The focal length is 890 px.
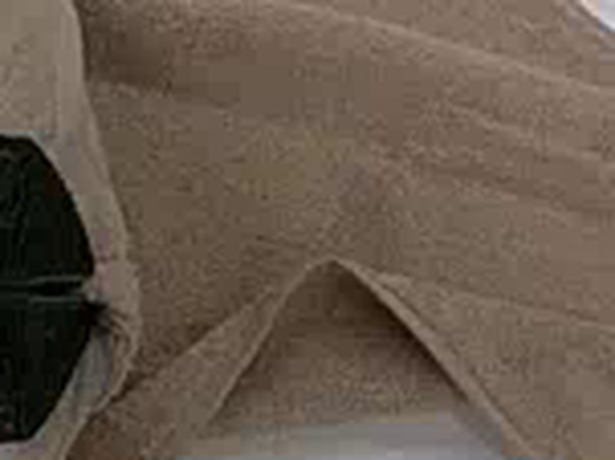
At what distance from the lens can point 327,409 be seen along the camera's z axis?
268mm

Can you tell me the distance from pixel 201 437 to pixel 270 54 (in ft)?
0.420

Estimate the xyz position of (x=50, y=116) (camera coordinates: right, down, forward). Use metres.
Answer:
(-0.068, -0.030, 0.245)

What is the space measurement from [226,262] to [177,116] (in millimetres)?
53

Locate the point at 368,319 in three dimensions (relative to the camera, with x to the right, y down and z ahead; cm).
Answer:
(2.0, 2.9, 28.1)

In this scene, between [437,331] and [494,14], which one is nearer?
[437,331]

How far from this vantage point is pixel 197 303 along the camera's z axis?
0.907 ft

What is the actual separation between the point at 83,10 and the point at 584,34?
0.649 feet

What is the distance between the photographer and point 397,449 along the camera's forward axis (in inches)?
10.90

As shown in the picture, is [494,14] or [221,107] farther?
[494,14]

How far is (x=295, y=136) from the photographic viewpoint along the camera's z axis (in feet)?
1.001

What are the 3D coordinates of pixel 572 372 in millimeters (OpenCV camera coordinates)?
(89, 48, 285)

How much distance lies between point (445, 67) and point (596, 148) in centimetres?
6.6

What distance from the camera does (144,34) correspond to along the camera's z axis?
29.5 cm

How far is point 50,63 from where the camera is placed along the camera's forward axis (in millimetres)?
250

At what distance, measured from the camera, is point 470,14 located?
0.349 m

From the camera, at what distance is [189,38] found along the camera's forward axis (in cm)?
29.7

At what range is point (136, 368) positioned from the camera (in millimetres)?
261
